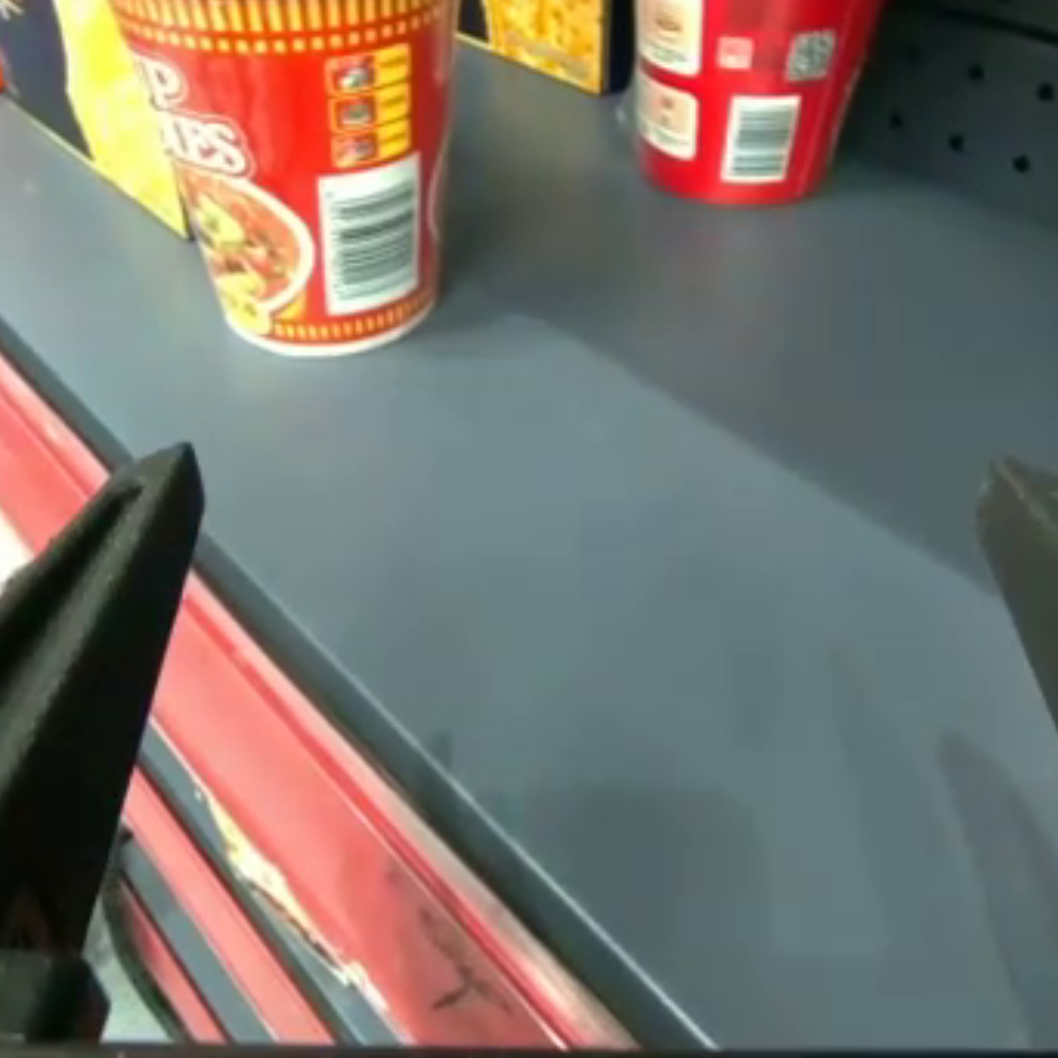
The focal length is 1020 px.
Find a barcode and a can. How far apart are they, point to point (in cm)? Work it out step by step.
Barcode: pixel (759, 112), depth ~ 30.5 cm
Can: pixel (759, 23), depth ~ 29.0 cm
Difference across the image ~ 2.0 cm
Depth difference = 30.5 - 29.0 = 1.5 cm
Straight-line distance = sqrt(difference across the image**2 + depth difference**2) = sqrt(2.0**2 + 1.5**2) = 2.5 cm
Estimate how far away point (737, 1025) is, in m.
0.148
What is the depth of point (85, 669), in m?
0.088
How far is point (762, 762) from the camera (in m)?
0.177
